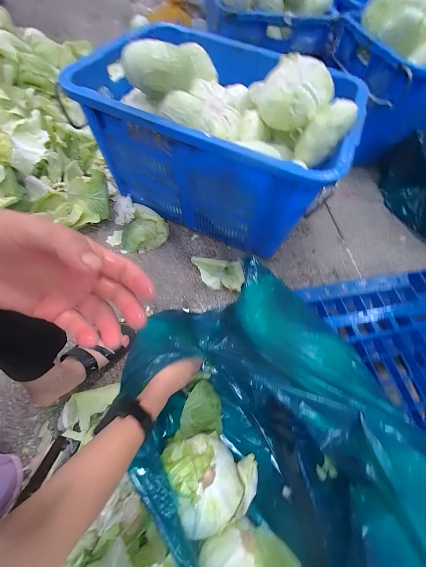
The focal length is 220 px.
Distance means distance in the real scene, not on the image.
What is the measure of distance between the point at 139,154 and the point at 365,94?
60.6 cm

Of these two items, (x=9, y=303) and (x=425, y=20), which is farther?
(x=425, y=20)

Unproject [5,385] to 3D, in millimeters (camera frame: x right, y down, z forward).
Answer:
(-509, 251, 539)

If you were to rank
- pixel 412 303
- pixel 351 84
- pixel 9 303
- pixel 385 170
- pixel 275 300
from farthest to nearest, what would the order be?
1. pixel 385 170
2. pixel 351 84
3. pixel 412 303
4. pixel 275 300
5. pixel 9 303

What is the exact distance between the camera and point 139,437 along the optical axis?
313mm

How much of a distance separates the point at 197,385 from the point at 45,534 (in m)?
0.364

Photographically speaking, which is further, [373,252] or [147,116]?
[373,252]

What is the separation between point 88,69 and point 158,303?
69.3cm

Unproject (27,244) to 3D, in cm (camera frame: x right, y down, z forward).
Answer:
(-11.6, -2.5, 13.8)

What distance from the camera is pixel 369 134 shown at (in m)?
0.893

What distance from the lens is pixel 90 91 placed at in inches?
19.45

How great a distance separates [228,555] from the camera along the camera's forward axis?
0.368 m

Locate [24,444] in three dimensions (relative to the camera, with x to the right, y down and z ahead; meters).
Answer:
(-0.423, 0.361, 0.493)

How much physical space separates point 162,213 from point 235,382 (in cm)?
57.5

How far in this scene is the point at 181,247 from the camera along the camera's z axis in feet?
2.479

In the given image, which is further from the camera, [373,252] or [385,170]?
[385,170]

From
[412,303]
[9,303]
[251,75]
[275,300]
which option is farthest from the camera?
[251,75]

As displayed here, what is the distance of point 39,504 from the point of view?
227 mm

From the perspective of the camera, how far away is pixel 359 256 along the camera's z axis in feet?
2.672

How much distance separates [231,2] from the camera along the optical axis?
0.842m

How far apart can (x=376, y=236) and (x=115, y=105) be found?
3.056 feet

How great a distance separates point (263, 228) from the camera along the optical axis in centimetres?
62.5

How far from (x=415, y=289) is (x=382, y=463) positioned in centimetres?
46.6
